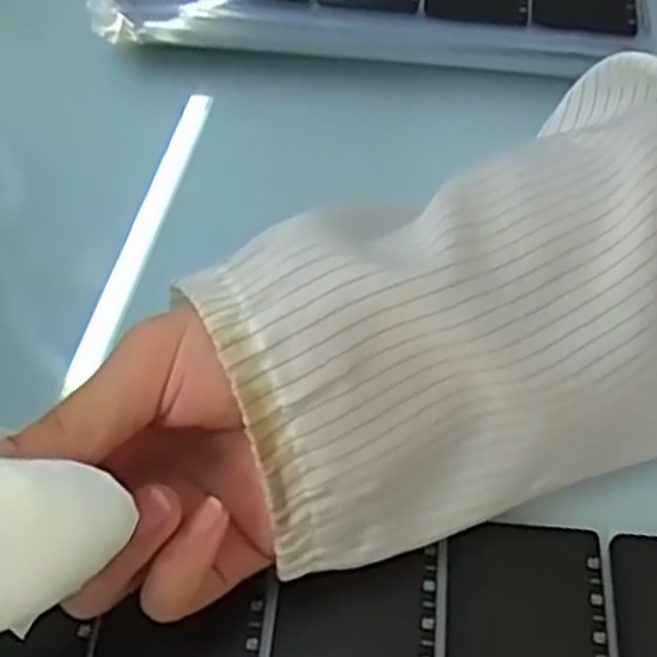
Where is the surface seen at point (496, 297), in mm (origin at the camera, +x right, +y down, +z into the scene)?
(49, -9, 257)

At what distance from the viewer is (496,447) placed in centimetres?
26.8

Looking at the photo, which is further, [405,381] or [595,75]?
[595,75]

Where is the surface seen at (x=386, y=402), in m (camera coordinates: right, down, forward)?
(0.016, 0.020, 0.247)

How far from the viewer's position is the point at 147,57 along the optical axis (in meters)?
0.443

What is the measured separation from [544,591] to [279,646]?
0.085m

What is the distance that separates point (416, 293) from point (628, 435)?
0.095 metres

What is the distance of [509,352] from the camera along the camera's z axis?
0.835 ft

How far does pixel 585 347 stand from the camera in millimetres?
263

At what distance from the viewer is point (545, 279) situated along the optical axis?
267mm

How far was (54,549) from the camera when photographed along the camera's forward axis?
212mm

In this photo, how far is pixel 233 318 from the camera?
0.783ft

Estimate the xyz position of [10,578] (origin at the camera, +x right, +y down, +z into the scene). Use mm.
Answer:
(-71, 56, 210)

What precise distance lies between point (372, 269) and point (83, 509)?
9.5 centimetres

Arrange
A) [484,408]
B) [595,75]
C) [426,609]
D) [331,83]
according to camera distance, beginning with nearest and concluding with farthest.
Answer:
[484,408], [426,609], [595,75], [331,83]

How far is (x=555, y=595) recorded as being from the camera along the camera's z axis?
28.9 cm

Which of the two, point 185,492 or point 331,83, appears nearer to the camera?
point 185,492

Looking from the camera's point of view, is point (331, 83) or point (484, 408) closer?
point (484, 408)

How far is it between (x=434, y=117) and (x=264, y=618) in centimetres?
25.8

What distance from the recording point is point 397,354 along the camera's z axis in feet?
0.803

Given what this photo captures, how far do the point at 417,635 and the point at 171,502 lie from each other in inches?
3.76

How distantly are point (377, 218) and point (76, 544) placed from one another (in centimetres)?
15.0

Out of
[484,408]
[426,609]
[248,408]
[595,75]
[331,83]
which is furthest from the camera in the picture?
[331,83]
